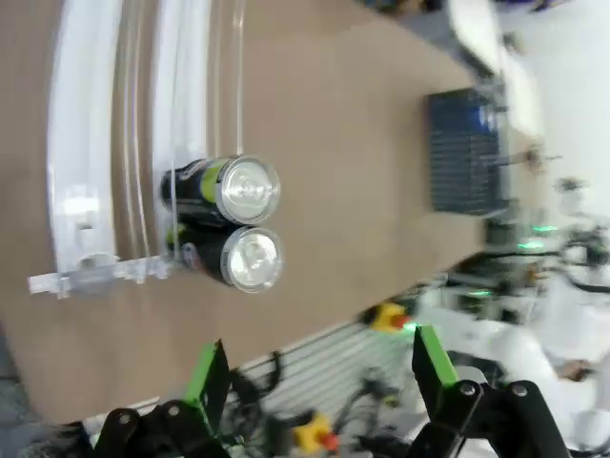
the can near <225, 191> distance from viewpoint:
0.256 metres
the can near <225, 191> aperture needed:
0.051 metres
